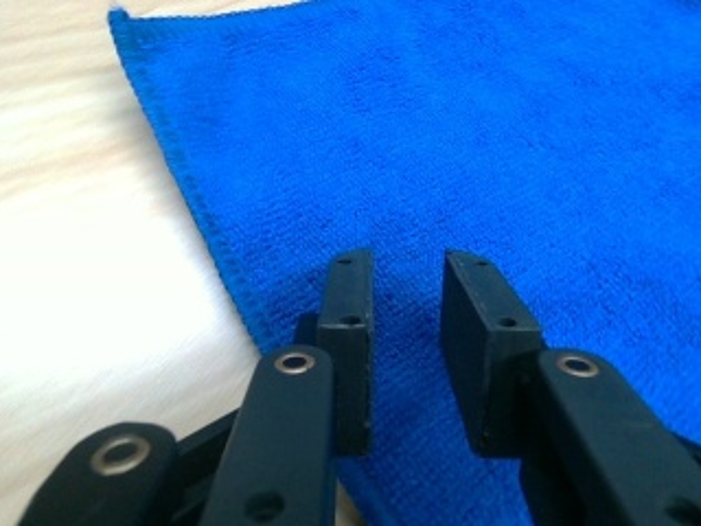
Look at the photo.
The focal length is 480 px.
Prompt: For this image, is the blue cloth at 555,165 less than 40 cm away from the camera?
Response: Yes.

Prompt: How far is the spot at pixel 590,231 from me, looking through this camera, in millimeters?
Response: 155 mm.

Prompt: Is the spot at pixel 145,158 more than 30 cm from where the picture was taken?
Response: No.

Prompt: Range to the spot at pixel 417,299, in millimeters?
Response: 127 mm.

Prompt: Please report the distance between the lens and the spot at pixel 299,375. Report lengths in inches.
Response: 2.6 in.

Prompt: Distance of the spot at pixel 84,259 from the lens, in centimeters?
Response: 13.4 cm.

